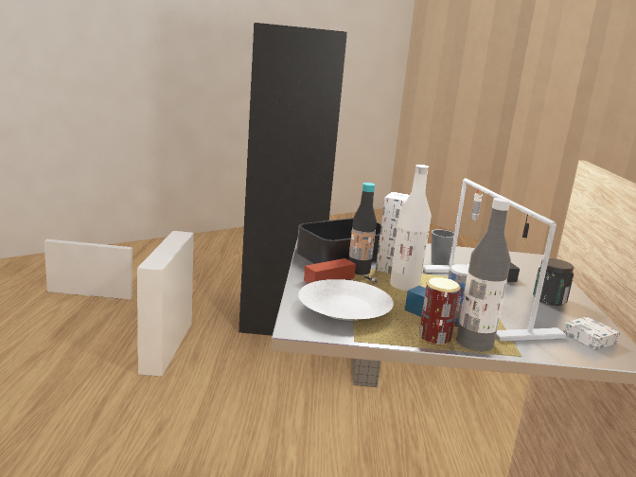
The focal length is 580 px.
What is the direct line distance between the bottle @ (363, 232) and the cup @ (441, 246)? About 0.3 m
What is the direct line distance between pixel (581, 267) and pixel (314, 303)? About 0.8 m
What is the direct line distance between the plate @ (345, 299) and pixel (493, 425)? About 1.5 m
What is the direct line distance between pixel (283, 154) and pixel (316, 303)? About 1.6 m
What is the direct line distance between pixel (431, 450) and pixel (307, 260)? About 1.2 m
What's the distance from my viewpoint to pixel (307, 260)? About 1.6 m
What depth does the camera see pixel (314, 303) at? About 1.3 m
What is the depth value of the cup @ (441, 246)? About 1.6 m
